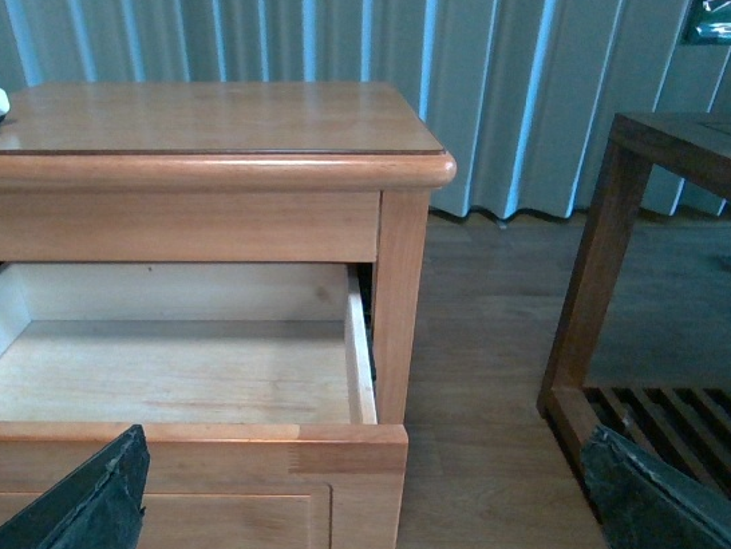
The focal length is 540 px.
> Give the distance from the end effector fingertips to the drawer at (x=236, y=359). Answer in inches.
approximately 16.2 inches
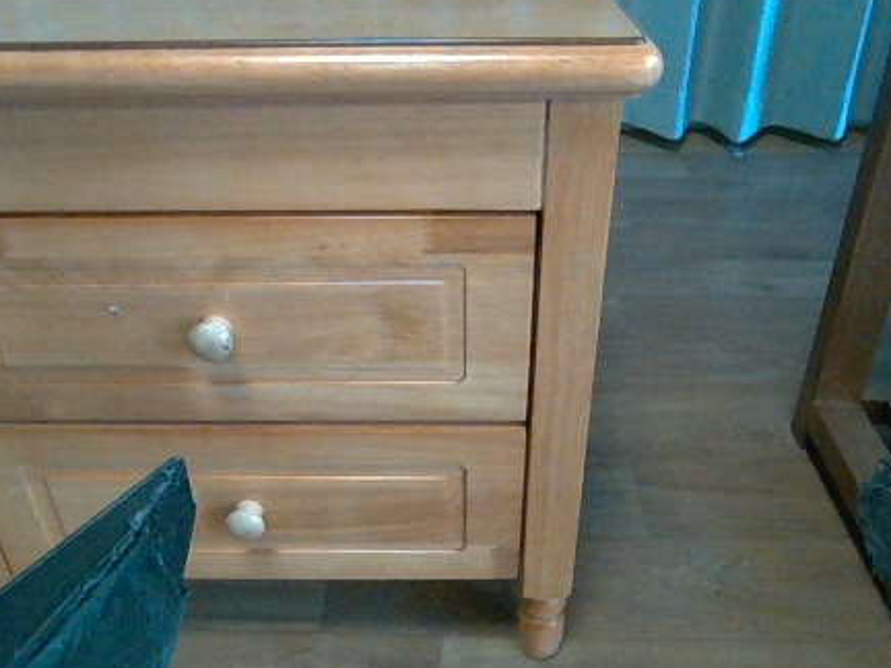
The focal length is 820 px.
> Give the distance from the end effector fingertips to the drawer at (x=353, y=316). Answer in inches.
approximately 15.0 inches
